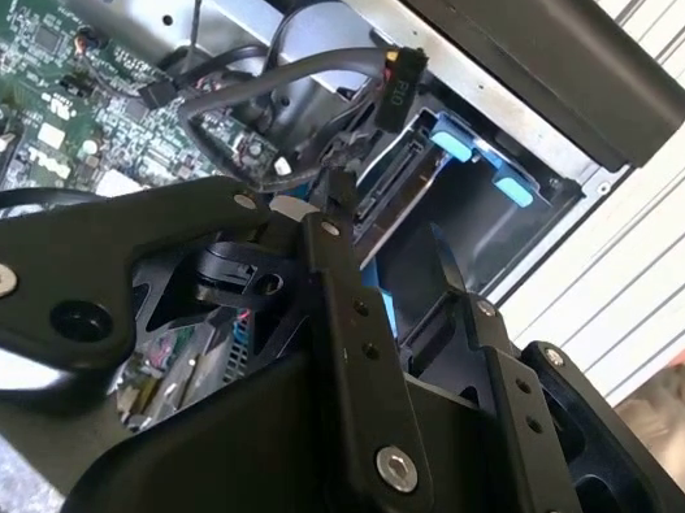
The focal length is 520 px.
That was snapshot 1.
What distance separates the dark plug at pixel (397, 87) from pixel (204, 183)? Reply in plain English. I'd say 65 mm.
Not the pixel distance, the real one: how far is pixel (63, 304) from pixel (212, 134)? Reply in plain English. It's about 274 mm.
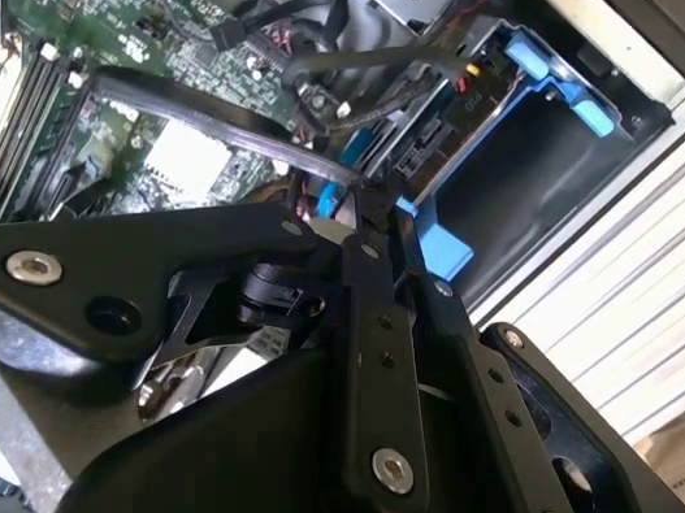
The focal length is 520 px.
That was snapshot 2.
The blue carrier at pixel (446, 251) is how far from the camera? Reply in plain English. Its depth is about 213 mm.
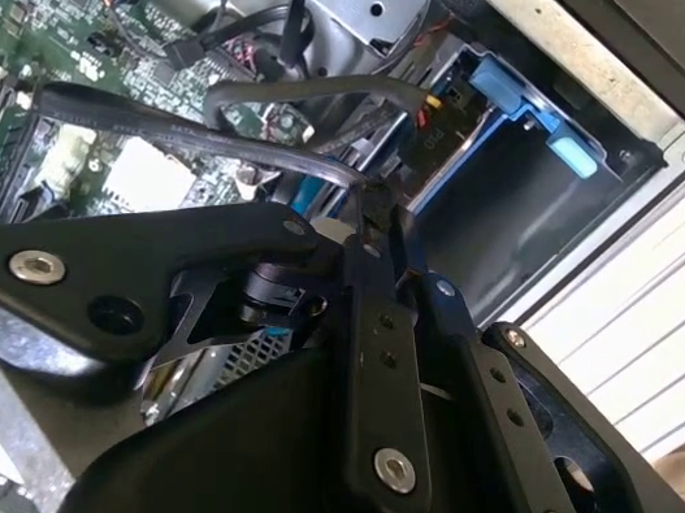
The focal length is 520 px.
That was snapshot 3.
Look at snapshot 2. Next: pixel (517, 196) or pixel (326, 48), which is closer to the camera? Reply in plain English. pixel (517, 196)
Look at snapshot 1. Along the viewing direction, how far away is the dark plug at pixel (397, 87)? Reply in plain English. About 141 mm.
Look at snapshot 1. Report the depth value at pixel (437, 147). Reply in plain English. It's 197 mm away.
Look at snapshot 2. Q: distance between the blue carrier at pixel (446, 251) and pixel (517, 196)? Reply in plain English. My estimate is 59 mm.
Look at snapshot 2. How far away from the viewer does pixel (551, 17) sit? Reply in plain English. The camera is 174 mm from pixel (551, 17).
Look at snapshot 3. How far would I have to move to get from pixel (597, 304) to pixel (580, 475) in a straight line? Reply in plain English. Around 287 mm, point to point.
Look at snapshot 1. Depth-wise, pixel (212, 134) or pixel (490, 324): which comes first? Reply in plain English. Looks like pixel (490, 324).
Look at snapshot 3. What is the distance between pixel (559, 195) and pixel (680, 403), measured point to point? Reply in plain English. roughly 287 mm
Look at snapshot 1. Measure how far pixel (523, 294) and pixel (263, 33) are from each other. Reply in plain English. Estimated: 285 mm.
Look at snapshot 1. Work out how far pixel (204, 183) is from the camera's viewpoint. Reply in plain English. Its depth is about 105 mm.
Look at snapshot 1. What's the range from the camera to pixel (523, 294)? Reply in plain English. Estimated at 405 mm.
